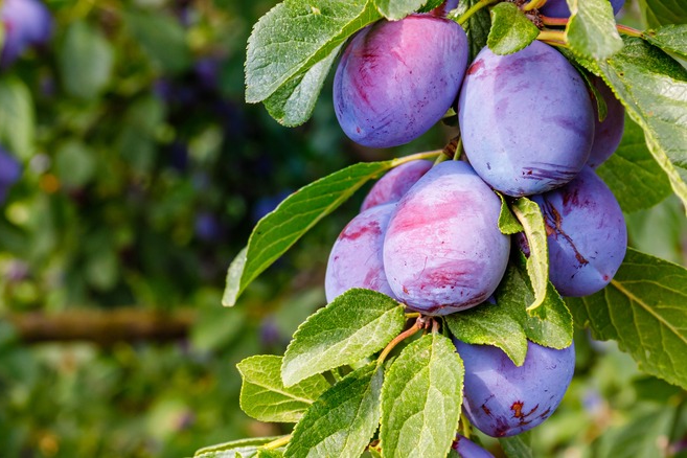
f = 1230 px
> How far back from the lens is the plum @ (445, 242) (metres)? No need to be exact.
0.35 metres
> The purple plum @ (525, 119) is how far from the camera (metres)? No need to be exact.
0.35 metres
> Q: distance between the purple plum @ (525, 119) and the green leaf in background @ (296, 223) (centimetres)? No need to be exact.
9 centimetres
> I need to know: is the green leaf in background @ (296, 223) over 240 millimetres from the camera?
yes
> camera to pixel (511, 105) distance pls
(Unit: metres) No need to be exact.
0.35 metres
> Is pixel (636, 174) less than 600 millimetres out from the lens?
yes
